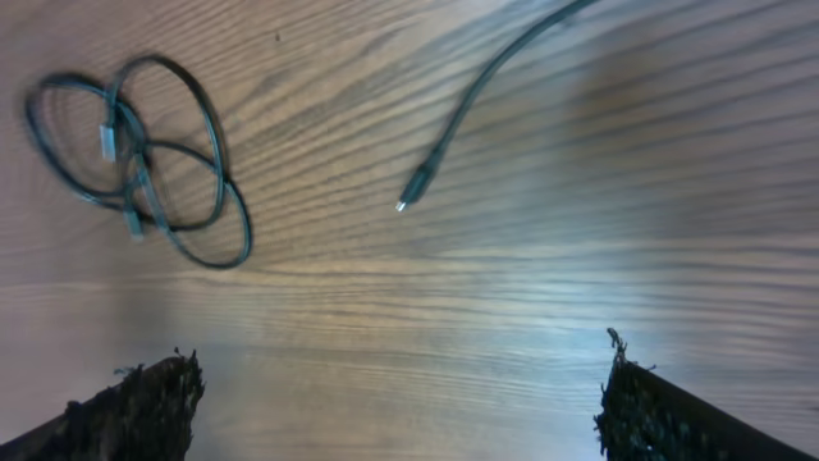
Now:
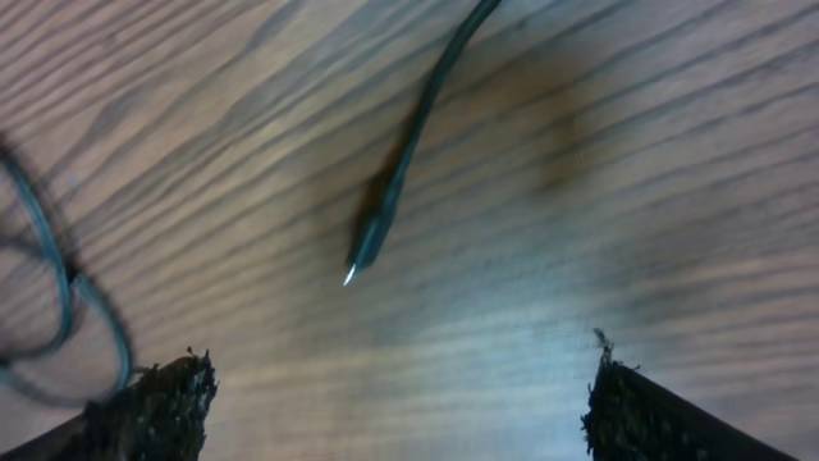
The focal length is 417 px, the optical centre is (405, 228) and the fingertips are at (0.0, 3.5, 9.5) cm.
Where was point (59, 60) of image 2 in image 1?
[245, 46]
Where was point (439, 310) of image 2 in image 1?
[456, 239]
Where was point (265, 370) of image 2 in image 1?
[335, 262]
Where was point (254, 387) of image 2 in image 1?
[326, 273]
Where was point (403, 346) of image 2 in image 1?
[429, 260]
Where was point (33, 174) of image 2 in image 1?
[214, 113]
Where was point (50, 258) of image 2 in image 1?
[215, 166]
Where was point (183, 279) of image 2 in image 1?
[293, 194]
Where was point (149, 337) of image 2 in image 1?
[263, 228]
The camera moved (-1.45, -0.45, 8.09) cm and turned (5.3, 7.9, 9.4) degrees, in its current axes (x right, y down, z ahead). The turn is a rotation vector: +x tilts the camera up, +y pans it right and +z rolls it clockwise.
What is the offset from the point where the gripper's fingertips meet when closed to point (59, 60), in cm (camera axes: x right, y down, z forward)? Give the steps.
Same point in image 1: (245, 46)
Lens distortion: small
Without the rotation = (245, 46) rotated by (-5.3, -7.9, -9.4) degrees = (156, 113)
Shift in x = 156 - 59 = 97 px
Pixels from centre = 156 - 405 = -249 px
Depth = (focal length * move right - pixels from centre * move ahead) / shift = (417 * (-1.45) - (-249) * 8.09) / 97 = (-604.65 - (-2014.41)) / 97 = 1409.76 / 97 = 14.5 cm
Right of the camera ≈ -12.2 cm
Down from the camera ≈ -5.9 cm
From the fingertips = (right, down, depth) - fingertips = (-12.2, -5.9, 14.5) - (0.0, 3.5, 9.5) = (-12.2, -9.4, 5.0) cm
Would closing now pinch that exact spot? no
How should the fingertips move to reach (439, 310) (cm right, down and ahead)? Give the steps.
Same point in image 1: (456, 239)
Lens distortion: small
Without the rotation = (456, 239) rotated by (-5.3, -7.9, -9.4) degrees = (403, 274)
Shift in x = 403 - 439 = -36 px
Pixels from centre = 403 - 405 = -2 px
Depth = (focal length * move right - pixels from centre * move ahead) / shift = (417 * (-1.45) - (-2) * 8.09) / (-36) = (-604.65 - (-16.18)) / (-36) = -588.47 / (-36) = 16.3 cm
Right of the camera = (x - centre x) * depth / focal length = (439 - 405) * 16.3 / 417 = 1.3 cm
Down from the camera = (y - centre y) * depth / focal length = (310 - 228) * 16.3 / 417 = 3.2 cm
From the fingertips = (right, down, depth) - fingertips = (1.3, 3.2, 16.3) - (0.0, 3.5, 9.5) = (1.3, -0.3, 6.8) cm
Would closing now pinch that exact spot? no
